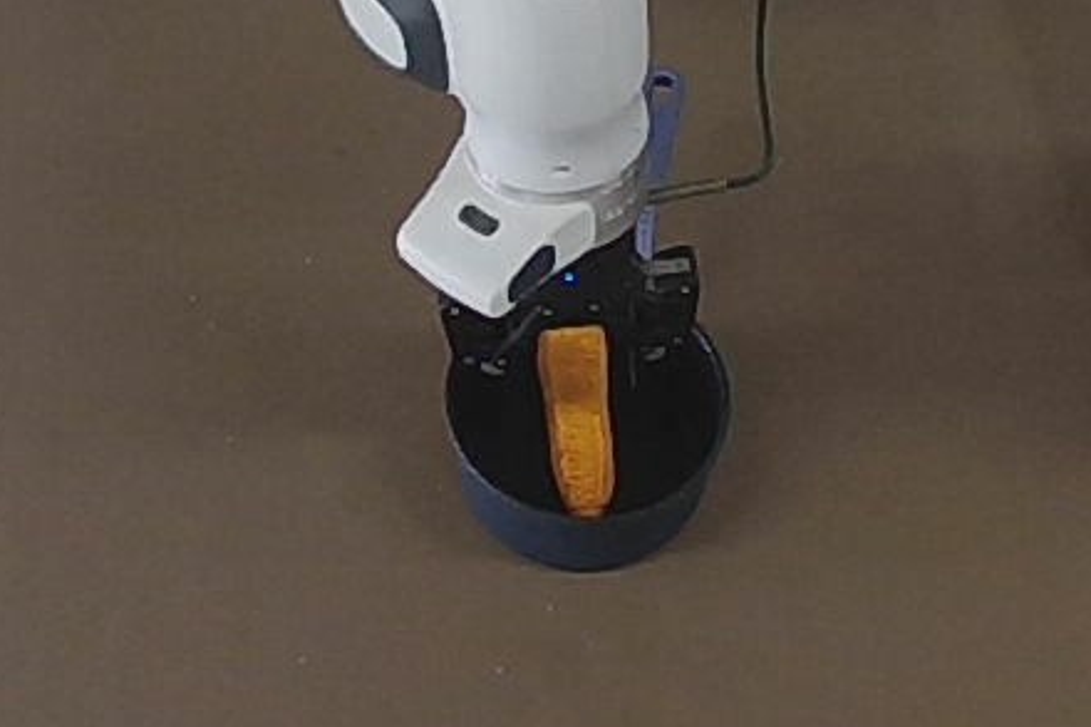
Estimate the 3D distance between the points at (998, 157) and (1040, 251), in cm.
8.9
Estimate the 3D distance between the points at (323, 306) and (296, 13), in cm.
28.4
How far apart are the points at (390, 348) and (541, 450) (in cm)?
13.5
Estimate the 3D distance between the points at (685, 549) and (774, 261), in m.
0.236
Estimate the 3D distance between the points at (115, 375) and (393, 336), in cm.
18.6
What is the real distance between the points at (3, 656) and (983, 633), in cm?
58.3
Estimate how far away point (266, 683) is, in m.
0.890
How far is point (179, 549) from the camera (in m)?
0.940
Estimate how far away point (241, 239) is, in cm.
107.7
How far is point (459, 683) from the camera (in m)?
0.892
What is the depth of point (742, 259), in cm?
107.6
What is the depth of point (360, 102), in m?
1.155
